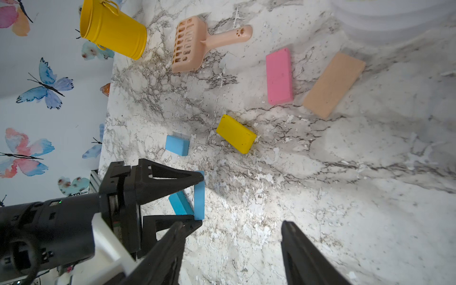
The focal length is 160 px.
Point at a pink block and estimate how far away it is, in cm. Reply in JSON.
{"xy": [277, 59], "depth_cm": 20.4}
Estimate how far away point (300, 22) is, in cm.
20.5
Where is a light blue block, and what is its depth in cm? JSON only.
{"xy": [178, 144], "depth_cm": 31.4}
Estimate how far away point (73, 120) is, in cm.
57.3
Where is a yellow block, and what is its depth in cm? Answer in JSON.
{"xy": [233, 132], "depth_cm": 23.8}
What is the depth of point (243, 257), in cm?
23.8
